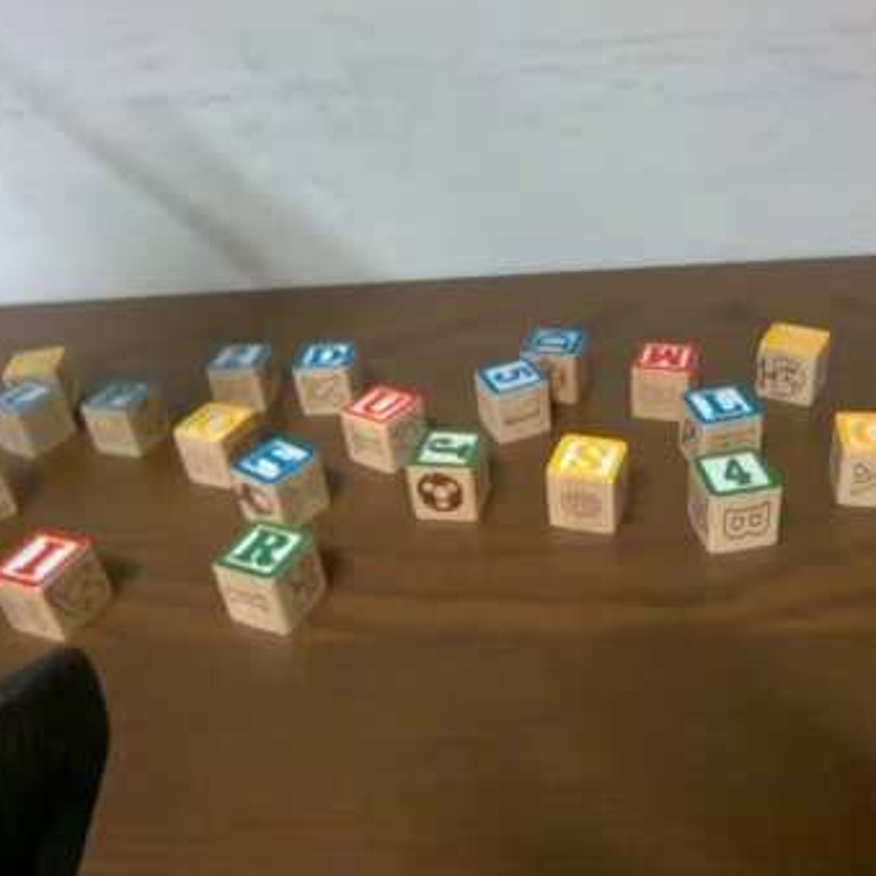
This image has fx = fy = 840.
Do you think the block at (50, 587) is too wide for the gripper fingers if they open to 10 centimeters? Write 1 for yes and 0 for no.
0

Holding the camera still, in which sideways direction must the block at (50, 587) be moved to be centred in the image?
Right.

